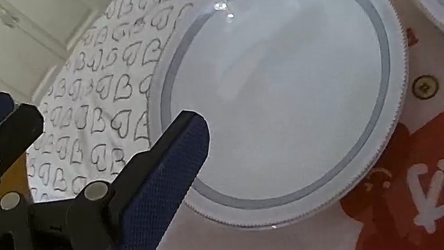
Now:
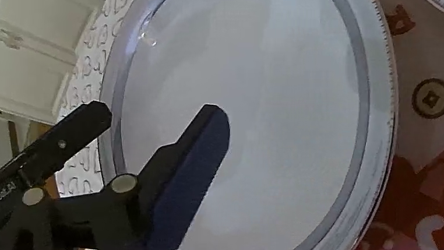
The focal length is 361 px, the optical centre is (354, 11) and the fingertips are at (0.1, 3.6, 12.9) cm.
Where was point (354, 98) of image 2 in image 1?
[376, 84]
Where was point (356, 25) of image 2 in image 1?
[385, 36]
